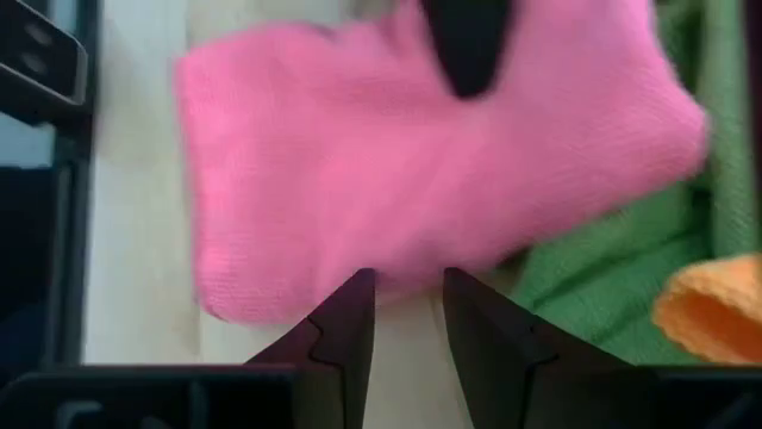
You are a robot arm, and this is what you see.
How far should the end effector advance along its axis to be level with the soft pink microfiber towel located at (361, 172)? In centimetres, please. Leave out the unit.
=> 3.5
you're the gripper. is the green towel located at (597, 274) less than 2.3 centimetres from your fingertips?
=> no
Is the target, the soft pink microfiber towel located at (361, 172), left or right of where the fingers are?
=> left
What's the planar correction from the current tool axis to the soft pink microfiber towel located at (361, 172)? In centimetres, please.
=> 1.6 to the left, 2.3 up
